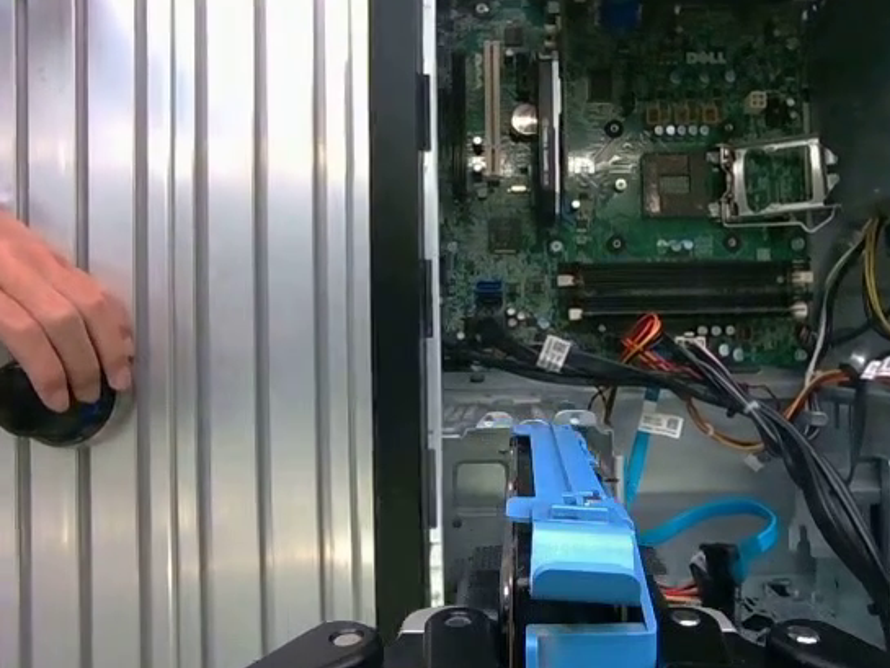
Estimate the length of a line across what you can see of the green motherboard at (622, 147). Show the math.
True span ≈ 20.8 cm
Edges: (615, 348), (627, 30)
Span in pixels = √((627 − 615)² + (348 − 30)²) = 318 px
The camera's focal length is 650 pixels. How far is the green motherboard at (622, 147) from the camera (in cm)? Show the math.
Distance from the camera = focal length × true span ÷ span in pixels = 650 × 20.8 ÷ 318 = 42.5 cm
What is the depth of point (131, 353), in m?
0.42
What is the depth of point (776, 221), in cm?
41.4
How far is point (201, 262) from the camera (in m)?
0.43
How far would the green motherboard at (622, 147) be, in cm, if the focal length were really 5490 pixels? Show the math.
Distance from the camera = focal length × true span ÷ span in pixels = 5490 × 20.8 ÷ 318 = 359.1 cm
